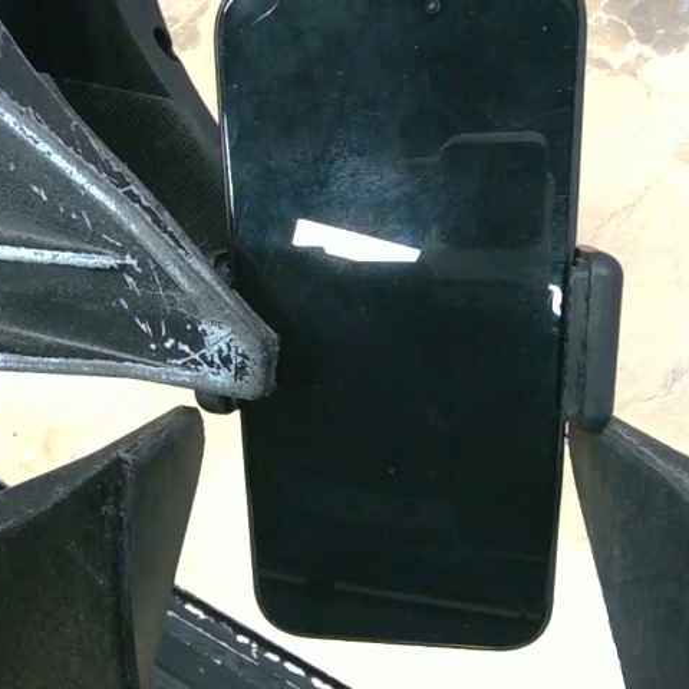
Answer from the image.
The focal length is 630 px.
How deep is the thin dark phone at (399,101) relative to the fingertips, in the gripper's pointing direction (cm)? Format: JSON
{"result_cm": 2.9}
